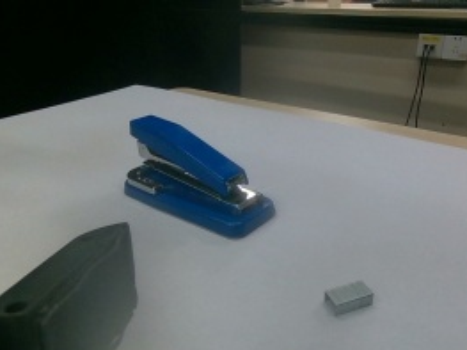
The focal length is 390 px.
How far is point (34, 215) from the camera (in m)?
0.299
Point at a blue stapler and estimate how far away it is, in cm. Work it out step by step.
Pixel: (189, 182)
Edge pixels: (181, 216), (210, 148)
Apparent span = √((210 − 181)² + (216 − 148)²) = 74 px
True span ≈ 5.6 cm
Depth = focal length × true span ÷ apparent span = 390 × 5.6 ÷ 74 = 29.5 cm
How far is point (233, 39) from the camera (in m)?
1.319
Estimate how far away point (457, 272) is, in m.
0.233
